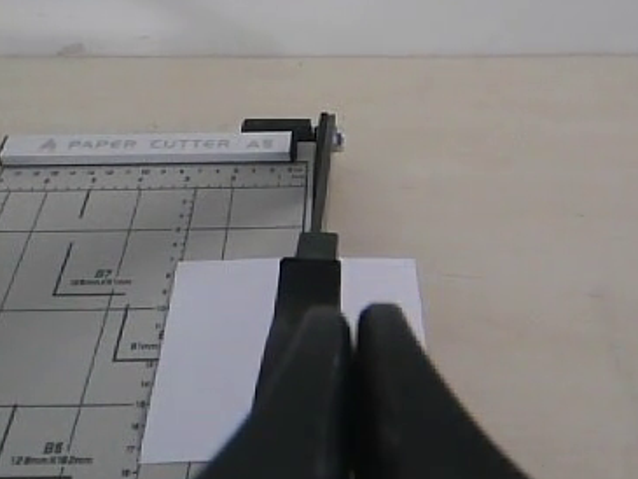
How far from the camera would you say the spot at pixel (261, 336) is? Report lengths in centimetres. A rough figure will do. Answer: The depth is 40cm.
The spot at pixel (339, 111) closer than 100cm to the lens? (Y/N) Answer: Y
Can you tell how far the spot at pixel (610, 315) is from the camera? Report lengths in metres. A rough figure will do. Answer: That's 0.44m.
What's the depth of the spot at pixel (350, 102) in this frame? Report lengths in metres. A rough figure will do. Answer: I'd say 0.58m.
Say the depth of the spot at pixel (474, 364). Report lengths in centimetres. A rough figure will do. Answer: 43cm, roughly.
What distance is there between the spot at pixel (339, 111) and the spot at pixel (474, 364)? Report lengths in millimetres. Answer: 216mm
